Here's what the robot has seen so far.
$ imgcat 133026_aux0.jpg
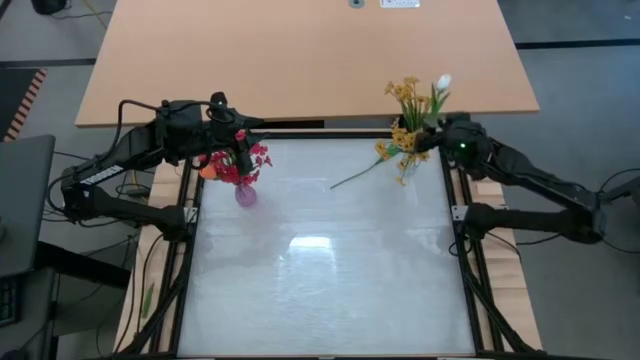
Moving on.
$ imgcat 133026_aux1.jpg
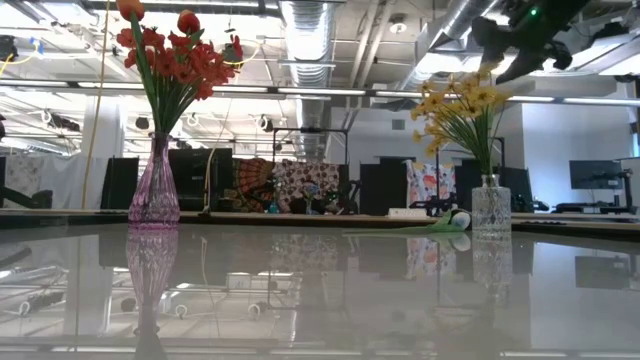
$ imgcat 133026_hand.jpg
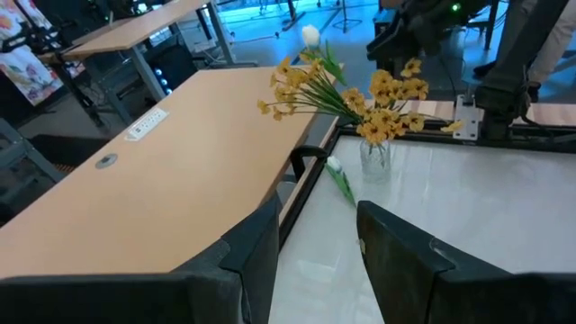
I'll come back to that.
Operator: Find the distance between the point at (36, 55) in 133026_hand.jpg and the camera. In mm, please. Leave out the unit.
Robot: 3105
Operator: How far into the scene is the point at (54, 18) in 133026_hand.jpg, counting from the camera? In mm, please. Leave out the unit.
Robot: 3136
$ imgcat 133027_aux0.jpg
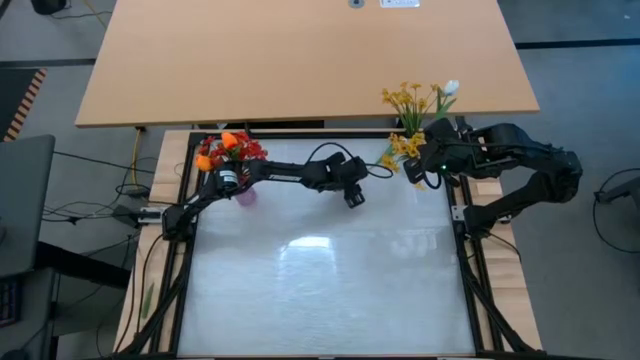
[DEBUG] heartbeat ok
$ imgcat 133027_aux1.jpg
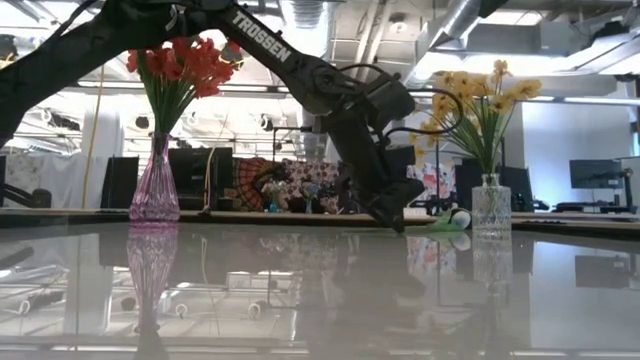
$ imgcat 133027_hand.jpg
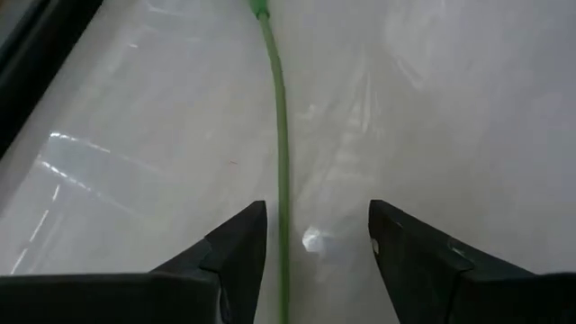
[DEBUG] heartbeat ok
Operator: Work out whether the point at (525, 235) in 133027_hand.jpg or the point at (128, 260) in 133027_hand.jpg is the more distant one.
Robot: point at (128, 260) in 133027_hand.jpg
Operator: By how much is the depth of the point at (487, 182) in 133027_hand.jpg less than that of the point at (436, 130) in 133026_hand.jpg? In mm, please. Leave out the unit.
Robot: 628
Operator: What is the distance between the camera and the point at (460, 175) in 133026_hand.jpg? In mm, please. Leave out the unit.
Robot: 633
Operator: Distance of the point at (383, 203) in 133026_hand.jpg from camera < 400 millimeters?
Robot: No.
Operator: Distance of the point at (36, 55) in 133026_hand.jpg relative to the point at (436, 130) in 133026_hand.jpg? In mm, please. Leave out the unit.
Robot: 4058
